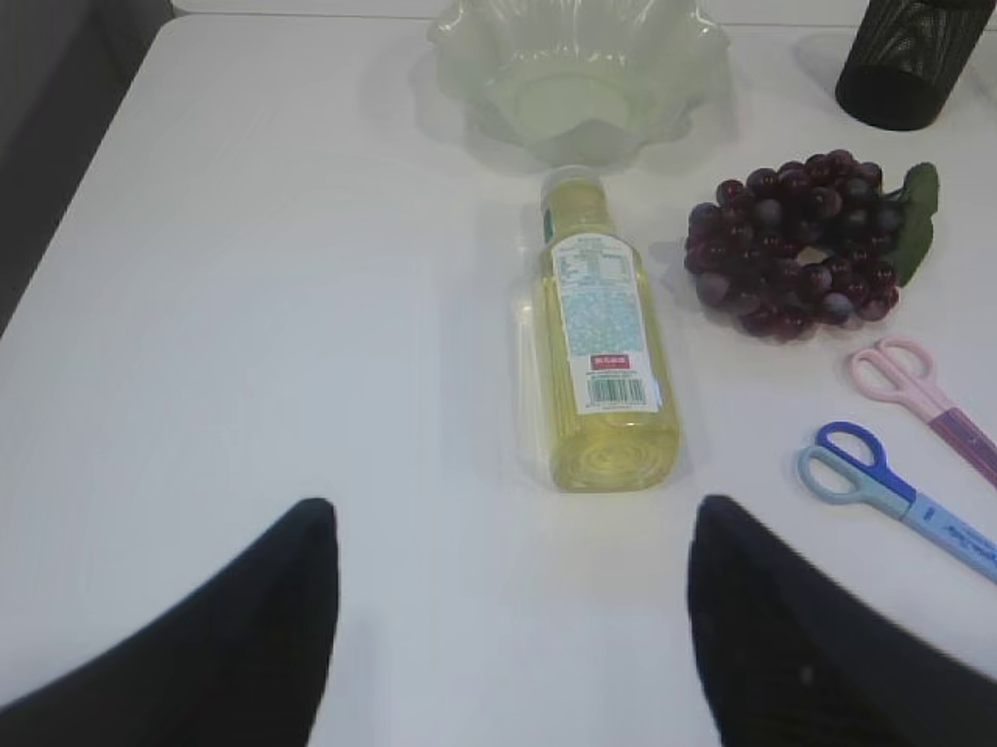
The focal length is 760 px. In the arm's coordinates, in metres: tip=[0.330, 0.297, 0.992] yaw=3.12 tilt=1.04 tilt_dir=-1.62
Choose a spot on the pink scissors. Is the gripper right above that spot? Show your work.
Pink scissors: pixel (927, 399)
Spot straight below the gripper: below the picture
Gap right in the picture ~ 0.242 m
Gap up in the picture ~ 0.193 m
Picture right, in the arm's axes = (cos(yaw), sin(yaw)) = (cos(3.12), sin(3.12)) = (-1.000, 0.022)
Picture up, in the arm's axes = (-sin(yaw), cos(yaw)) = (-0.022, -1.000)
Move = gap right * picture right + gap up * picture up = 0.242 * (-1.000, 0.022) + 0.193 * (-0.022, -1.000) = (-0.246, -0.188) m
New position = tip + move = (0.330, 0.297) + (-0.246, -0.188) = (0.084, 0.109) m
Length of the move = sqrt((-0.246)**2 + (-0.188)**2) = 0.310 m
Lined up (within 0.02 m)? 0.310 >= 0.02, so no
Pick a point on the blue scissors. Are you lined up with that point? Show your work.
Blue scissors: pixel (890, 492)
Spot straight below the gripper: below the picture
Gap right in the picture ~ 0.202 m
Gap up in the picture ~ 0.134 m
Picture right, in the arm's axes = (cos(yaw), sin(yaw)) = (cos(3.12), sin(3.12)) = (-1.000, 0.022)
Picture up, in the arm's axes = (-sin(yaw), cos(yaw)) = (-0.022, -1.000)
Move = gap right * picture right + gap up * picture up = 0.202 * (-1.000, 0.022) + 0.134 * (-0.022, -1.000) = (-0.205, -0.130) m
New position = tip + move = (0.330, 0.297) + (-0.205, -0.130) = (0.125, 0.167) m
Length of the move = sqrt((-0.205)**2 + (-0.130)**2) = 0.243 m
Lined up (within 0.02 m)? 0.243 >= 0.02, so no
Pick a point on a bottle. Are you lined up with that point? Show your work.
Bottle: pixel (600, 335)
Spot straight below the gripper: below the picture
Gap right in the picture ~ 0.054 m
Gap up in the picture ~ 0.186 m
Picture right, in the arm's axes = (cos(yaw), sin(yaw)) = (cos(3.12), sin(3.12)) = (-1.000, 0.022)
Picture up, in the arm's axes = (-sin(yaw), cos(yaw)) = (-0.022, -1.000)
Move = gap right * picture right + gap up * picture up = 0.054 * (-1.000, 0.022) + 0.186 * (-0.022, -1.000) = (-0.058, -0.185) m
New position = tip + move = (0.330, 0.297) + (-0.058, -0.185) = (0.272, 0.112) m
Length of the move = sqrt((-0.058)**2 + (-0.185)**2) = 0.194 m
Lined up (within 0.02 m)? 0.194 >= 0.02, so no
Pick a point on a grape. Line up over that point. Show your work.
Grape: pixel (809, 245)
Spot straight below the gripper: below the picture
Gap right in the picture ~ 0.193 m
Gap up in the picture ~ 0.290 m
Picture right, in the arm's axes = (cos(yaw), sin(yaw)) = (cos(3.12), sin(3.12)) = (-1.000, 0.022)
Picture up, in the arm's axes = (-sin(yaw), cos(yaw)) = (-0.022, -1.000)
Move = gap right * picture right + gap up * picture up = 0.193 * (-1.000, 0.022) + 0.290 * (-0.022, -1.000) = (-0.199, -0.286) m
New position = tip + move = (0.330, 0.297) + (-0.199, -0.286) = (0.131, 0.011) m
Length of the move = sqrt((-0.199)**2 + (-0.286)**2) = 0.348 m
Lined up before moving (within 0.02 m)? 0.348 >= 0.02, so no
